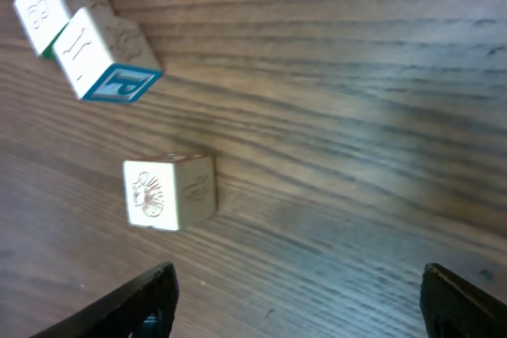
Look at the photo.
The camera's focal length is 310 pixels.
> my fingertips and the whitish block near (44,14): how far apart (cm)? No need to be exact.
17
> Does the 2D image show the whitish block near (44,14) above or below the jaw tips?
above
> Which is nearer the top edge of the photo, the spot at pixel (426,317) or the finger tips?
the finger tips
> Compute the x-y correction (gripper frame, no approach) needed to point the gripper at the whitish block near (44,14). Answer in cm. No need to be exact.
12 to the left, 8 up
